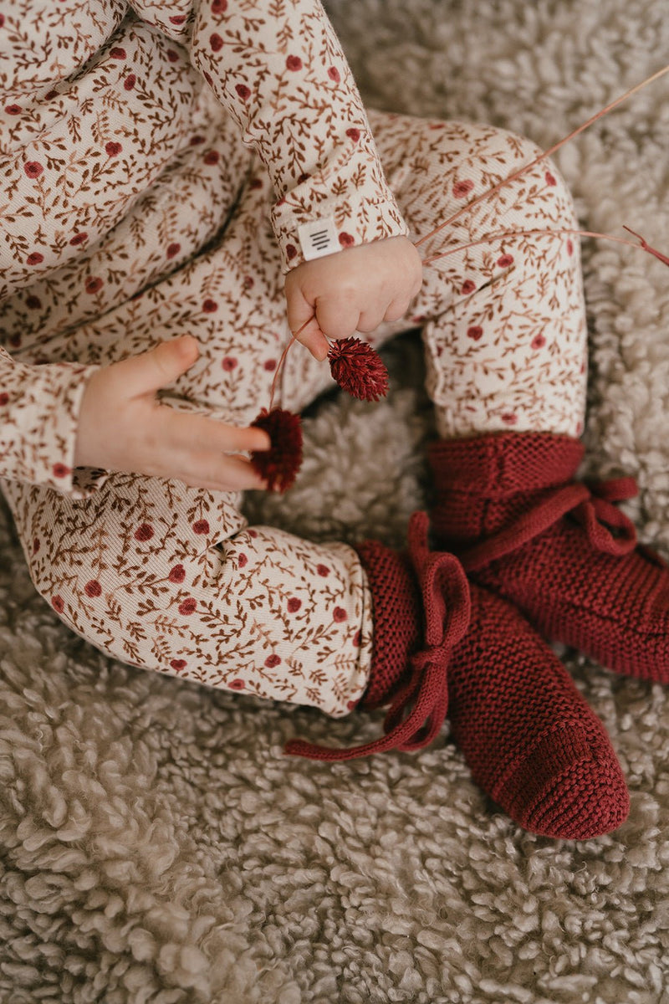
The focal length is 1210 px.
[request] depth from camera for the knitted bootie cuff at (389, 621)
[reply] ~16.3 in
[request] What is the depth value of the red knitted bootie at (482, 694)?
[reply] ~16.4 in
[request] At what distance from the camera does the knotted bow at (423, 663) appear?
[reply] ~16.0 in
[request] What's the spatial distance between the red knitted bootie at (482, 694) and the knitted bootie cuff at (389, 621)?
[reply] ~1.6 in
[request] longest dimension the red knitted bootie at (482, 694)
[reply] ~5.0 in
